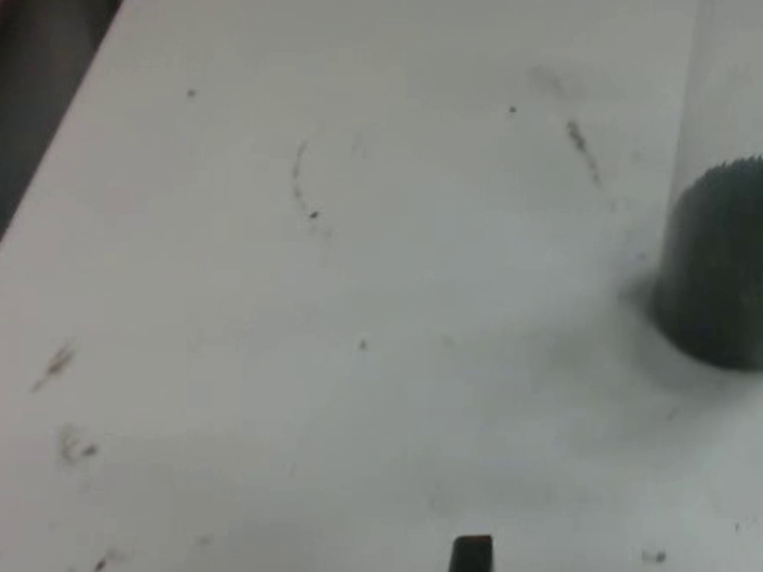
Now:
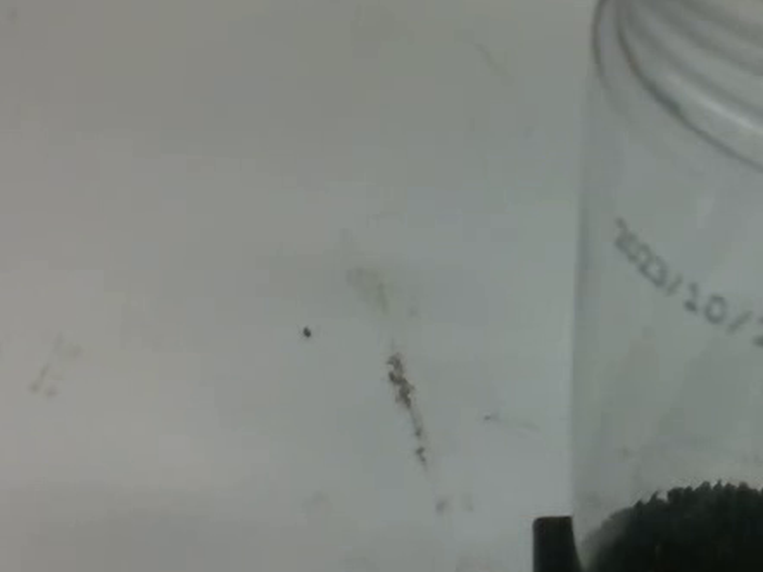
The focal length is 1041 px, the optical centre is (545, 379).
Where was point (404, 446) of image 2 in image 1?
[584, 173]
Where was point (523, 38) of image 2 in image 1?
out of view
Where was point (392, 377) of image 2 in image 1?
[571, 134]
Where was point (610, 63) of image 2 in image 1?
out of view
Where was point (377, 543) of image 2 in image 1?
[575, 226]
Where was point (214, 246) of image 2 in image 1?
[441, 59]
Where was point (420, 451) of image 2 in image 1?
[595, 177]
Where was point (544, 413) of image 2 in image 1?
[672, 151]
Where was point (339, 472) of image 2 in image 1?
[545, 189]
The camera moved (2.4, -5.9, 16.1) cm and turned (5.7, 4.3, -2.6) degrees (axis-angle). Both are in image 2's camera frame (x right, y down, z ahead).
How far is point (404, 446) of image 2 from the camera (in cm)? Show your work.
Same point in image 1: (584, 173)
Lens distortion: small
Without the rotation = (584, 173) rotated by (-5.7, -4.3, 2.6) degrees = (513, 279)
Shift in y = 279 - 446 = -167 px
Pixels from centre = 279 - 379 = -100 px
Depth = (focal length × move down - pixels from centre × move ahead) / shift = (1041 × (-5.9) - (-100) × 16.1) / (-167) = (-6141.9 - (-1610)) / (-167) = -4531.9 / (-167) = 27.1 cm
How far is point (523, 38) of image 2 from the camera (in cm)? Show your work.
Same point in image 1: out of view, so can't triangulate
Estimated depth ≈ 42.2 cm
